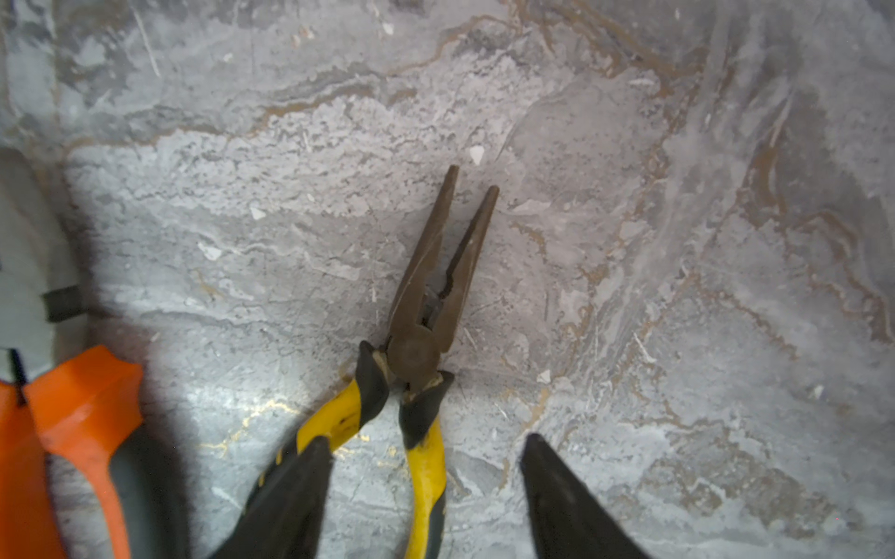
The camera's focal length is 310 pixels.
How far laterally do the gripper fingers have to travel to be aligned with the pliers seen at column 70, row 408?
Roughly 102 millimeters left for the pliers seen at column 70, row 408.
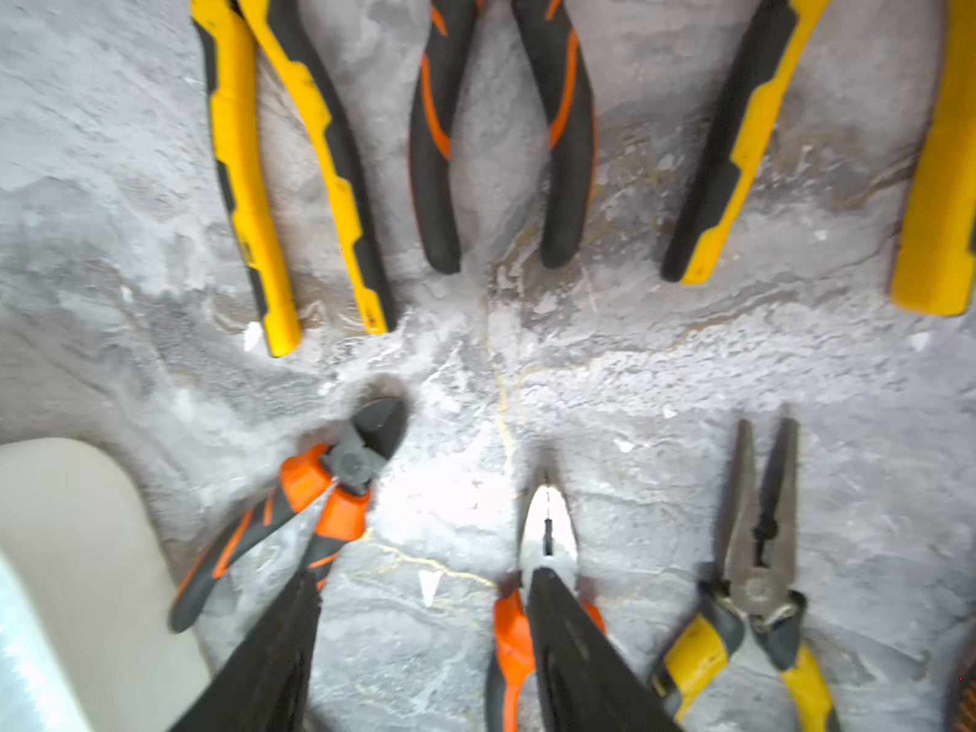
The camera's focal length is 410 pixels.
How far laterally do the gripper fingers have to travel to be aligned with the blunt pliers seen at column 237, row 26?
Roughly 65 millimeters left for the blunt pliers seen at column 237, row 26.
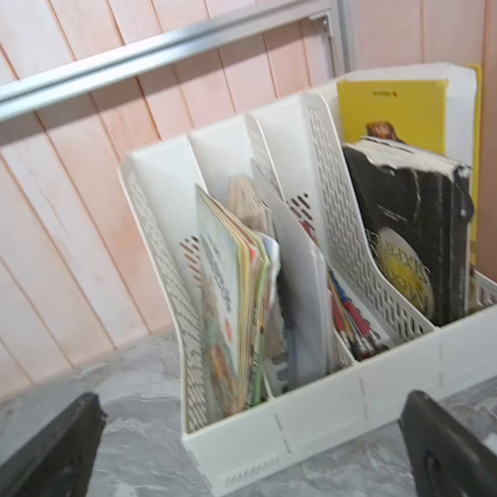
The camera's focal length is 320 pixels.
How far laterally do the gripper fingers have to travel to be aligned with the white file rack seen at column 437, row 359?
Roughly 164 millimeters right for the white file rack seen at column 437, row 359.
